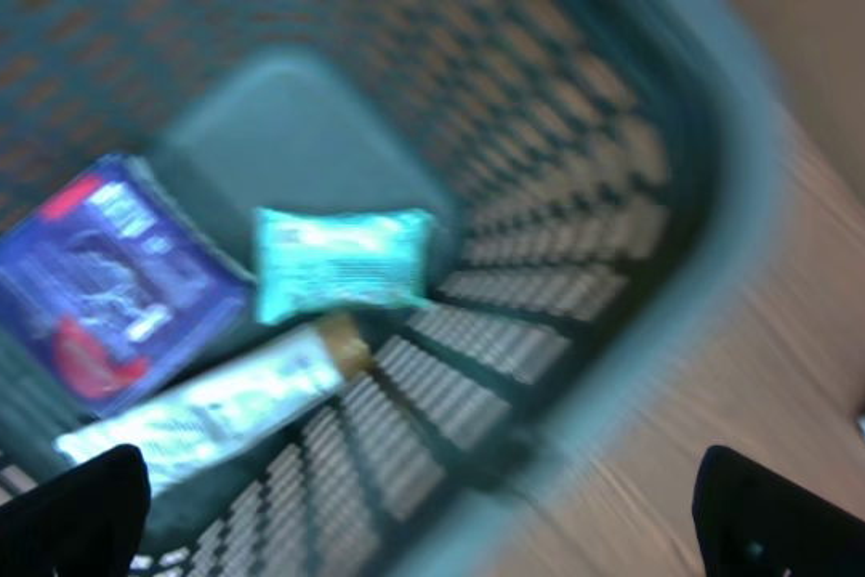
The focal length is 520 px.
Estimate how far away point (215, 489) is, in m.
0.383
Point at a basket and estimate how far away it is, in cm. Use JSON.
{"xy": [561, 121], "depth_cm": 25.2}
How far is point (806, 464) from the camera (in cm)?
50.7
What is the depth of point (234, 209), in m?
0.407
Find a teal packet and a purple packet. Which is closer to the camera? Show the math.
Teal packet: at (340, 262), depth ≈ 39.0 cm
Purple packet: at (101, 281), depth ≈ 32.8 cm
Comparison: 32.8 < 39.0
Closer: purple packet
